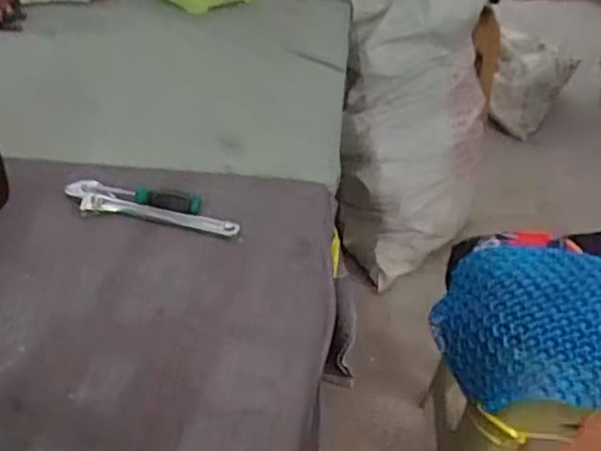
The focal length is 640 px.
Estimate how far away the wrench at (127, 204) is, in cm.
77.4
